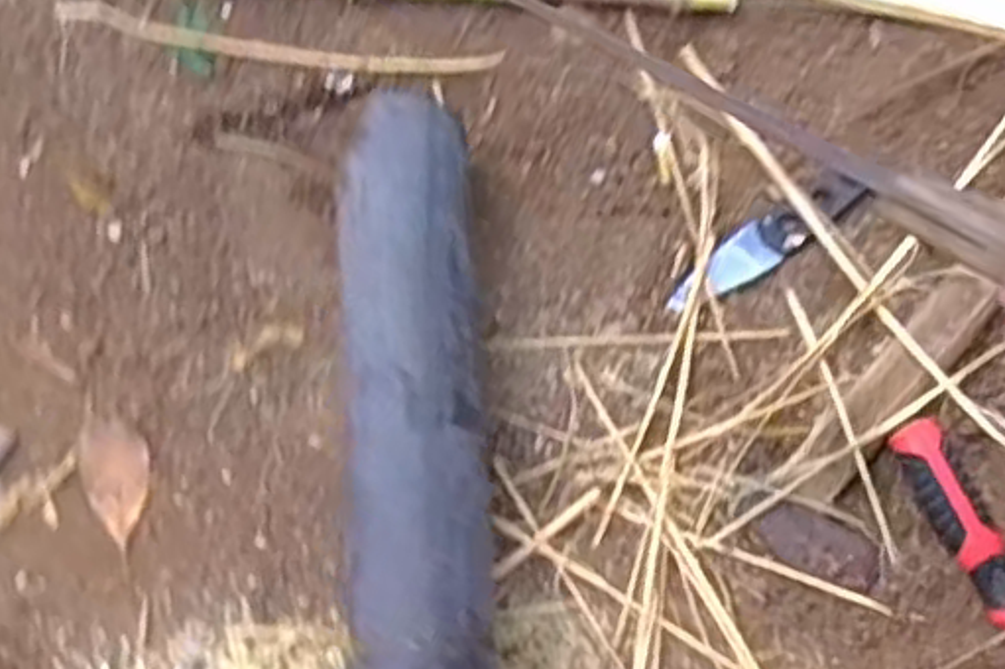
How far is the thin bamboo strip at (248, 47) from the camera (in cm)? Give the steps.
Opposite edges: (54, 13), (495, 70)
Physical size ≈ 29.8 cm
Size in the image = sqrt((495 - 54)^2 + (70 - 13)^2) = 445 px
Focal length ≈ 1100 px
Depth = focal length * physical size / size in the image = 1100 * 29.8 / 445 = 73.7 cm
